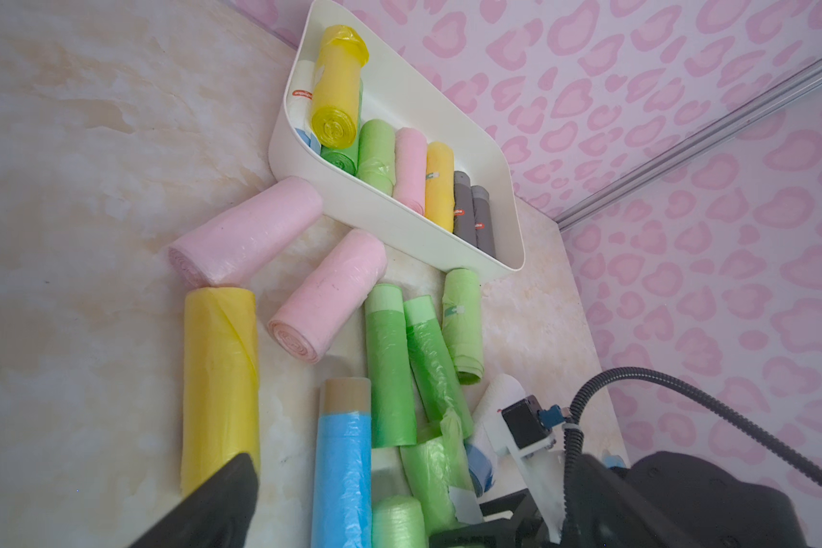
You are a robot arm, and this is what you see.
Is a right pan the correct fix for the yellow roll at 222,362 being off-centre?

no

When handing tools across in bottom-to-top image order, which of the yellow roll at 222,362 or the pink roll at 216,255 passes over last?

the pink roll

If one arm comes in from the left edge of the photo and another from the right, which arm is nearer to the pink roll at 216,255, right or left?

left

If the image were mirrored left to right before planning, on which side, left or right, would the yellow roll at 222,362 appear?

right

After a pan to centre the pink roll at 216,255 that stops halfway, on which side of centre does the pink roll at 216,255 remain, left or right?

left

